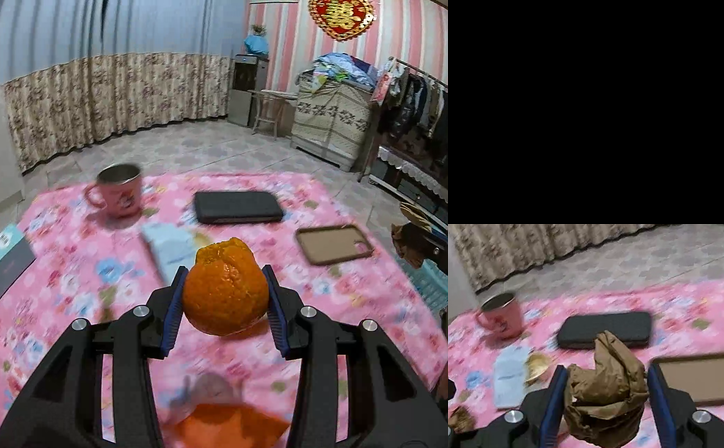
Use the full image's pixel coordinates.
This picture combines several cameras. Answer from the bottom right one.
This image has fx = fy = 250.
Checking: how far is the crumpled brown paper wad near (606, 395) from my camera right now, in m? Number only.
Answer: 0.105
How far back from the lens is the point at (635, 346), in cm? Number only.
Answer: 34.6
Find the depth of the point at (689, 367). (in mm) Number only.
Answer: 284
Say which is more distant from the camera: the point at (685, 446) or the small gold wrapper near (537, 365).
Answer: small gold wrapper near (537, 365)
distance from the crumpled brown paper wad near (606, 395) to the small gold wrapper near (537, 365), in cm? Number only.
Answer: 26.3
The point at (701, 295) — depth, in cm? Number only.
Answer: 40.1
